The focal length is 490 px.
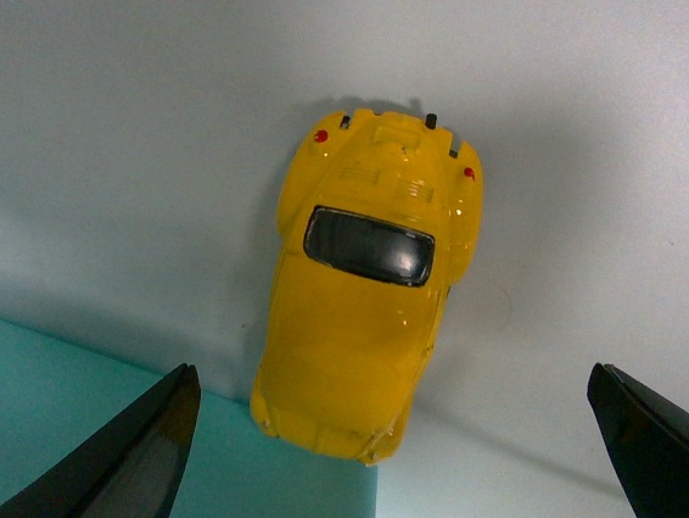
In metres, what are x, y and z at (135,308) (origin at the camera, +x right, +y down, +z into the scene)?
(-0.070, 0.017, 0.162)

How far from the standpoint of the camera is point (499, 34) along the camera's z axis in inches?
4.10

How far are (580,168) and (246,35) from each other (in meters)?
0.084

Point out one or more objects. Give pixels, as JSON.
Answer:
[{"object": "teal box", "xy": [51, 380]}]

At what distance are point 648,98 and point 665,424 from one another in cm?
6.8

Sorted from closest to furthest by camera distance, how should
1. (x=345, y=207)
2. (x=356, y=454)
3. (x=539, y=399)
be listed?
1. (x=345, y=207)
2. (x=356, y=454)
3. (x=539, y=399)

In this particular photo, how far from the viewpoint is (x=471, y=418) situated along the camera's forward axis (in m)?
0.154

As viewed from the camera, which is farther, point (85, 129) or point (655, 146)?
point (85, 129)

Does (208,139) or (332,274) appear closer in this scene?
(332,274)

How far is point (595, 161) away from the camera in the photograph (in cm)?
11.2

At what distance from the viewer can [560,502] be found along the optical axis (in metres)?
0.166

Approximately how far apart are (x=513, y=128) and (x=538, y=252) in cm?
3.3

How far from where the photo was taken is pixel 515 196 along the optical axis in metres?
0.119

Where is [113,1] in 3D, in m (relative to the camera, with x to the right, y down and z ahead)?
(-0.056, -0.063, 0.118)

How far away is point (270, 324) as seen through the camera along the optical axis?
110 millimetres

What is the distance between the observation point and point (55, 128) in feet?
0.448

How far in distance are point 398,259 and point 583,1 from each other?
0.210 ft

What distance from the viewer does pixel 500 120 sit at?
11.2 centimetres
